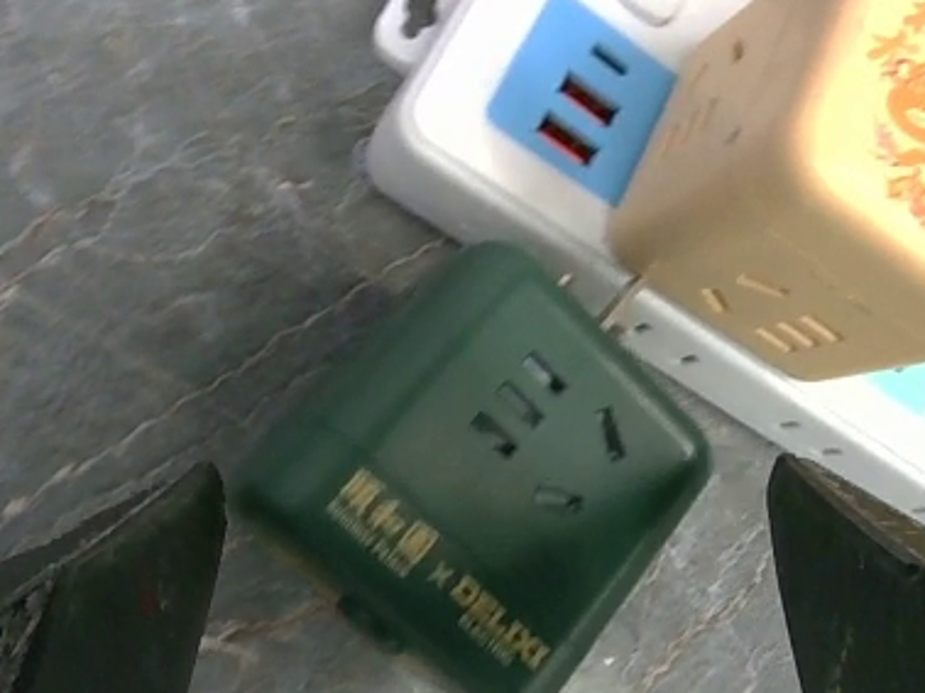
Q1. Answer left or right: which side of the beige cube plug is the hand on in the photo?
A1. Left.

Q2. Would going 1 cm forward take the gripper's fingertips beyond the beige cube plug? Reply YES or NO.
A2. NO.

